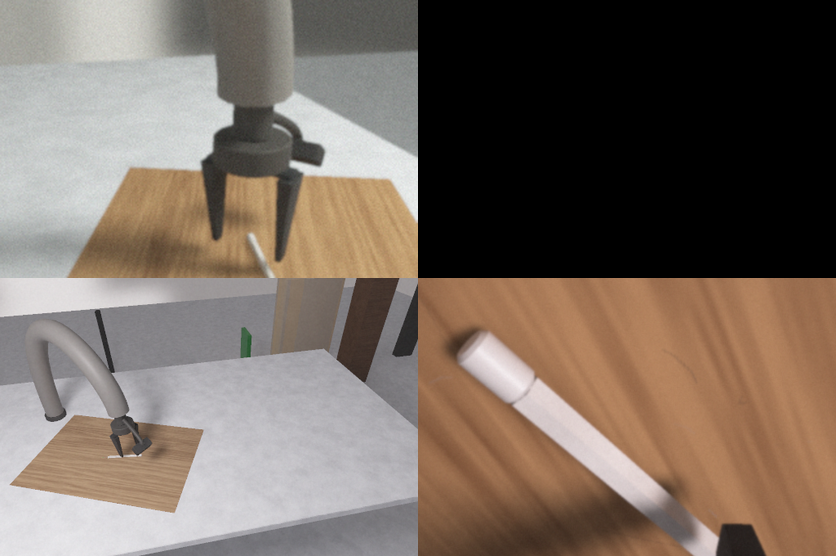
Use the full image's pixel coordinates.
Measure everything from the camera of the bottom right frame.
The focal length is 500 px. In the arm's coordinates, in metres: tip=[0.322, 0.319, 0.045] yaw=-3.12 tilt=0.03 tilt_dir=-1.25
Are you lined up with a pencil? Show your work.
Pencil: pixel (587, 444)
Going straight down, the gripper lands at: (568, 483)
Error right in the picture ≈ 0.005 m
Error up in the picture ≈ 0.021 m
Picture right, in the arm's axes = (cos(yaw), sin(yaw)) = (cos(-3.12), sin(-3.12)) = (-1.000, -0.022)
Picture up, in the arm's axes = (-sin(yaw), cos(yaw)) = (0.022, -1.000)
Move = error right × picture right + error up × picture up = 0.005 × (-1.000, -0.022) + 0.021 × (0.022, -1.000) = (-0.005, -0.021) m
Target = tip + move = (0.322, 0.319) + (-0.005, -0.021) = (0.317, 0.298) m
Length of the move = √((-0.005)² + (-0.021)²) = 0.022 m
Lined up (within 0.02 m)? 0.022 ≥ 0.02, so no
